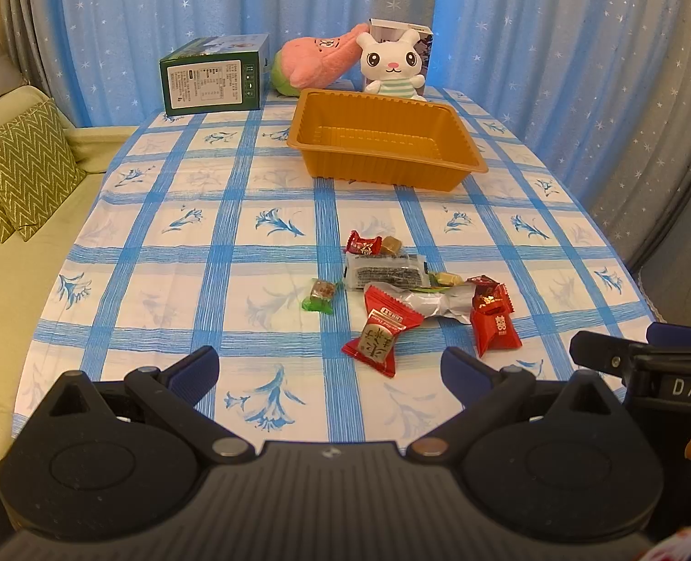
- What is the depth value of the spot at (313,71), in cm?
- The spot at (313,71) is at a depth of 60.5 centimeters.
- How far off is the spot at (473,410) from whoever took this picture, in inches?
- From the viewpoint of this photo, the spot at (473,410) is 2.9 inches away.
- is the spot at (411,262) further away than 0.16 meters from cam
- yes
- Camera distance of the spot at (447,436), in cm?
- The camera is separated from the spot at (447,436) by 6.5 centimeters.
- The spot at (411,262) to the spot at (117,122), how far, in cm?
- The spot at (411,262) and the spot at (117,122) sit about 134.6 centimeters from each other.
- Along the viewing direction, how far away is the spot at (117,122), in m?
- The spot at (117,122) appears at a camera distance of 1.037 meters.
